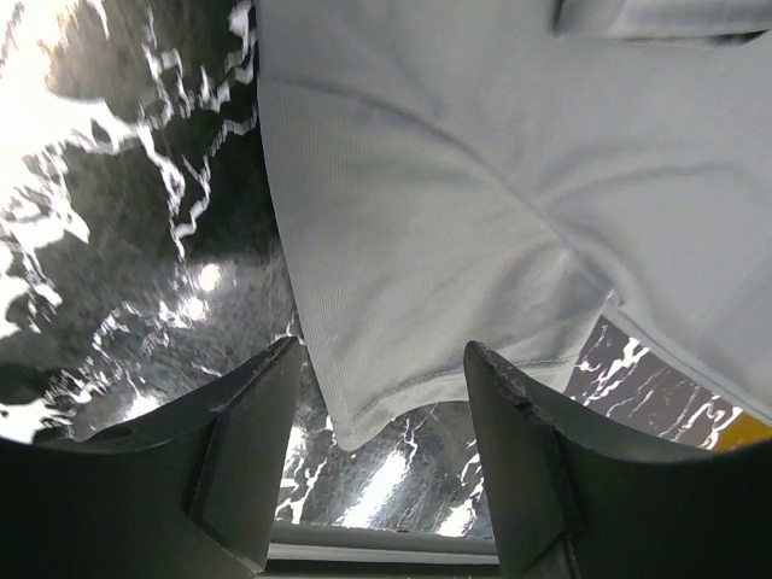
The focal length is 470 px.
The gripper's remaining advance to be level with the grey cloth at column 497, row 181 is 0.079 m.
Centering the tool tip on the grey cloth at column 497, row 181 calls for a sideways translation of 0.047 m to the right.
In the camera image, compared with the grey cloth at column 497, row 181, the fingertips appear lower.
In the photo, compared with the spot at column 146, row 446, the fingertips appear higher.
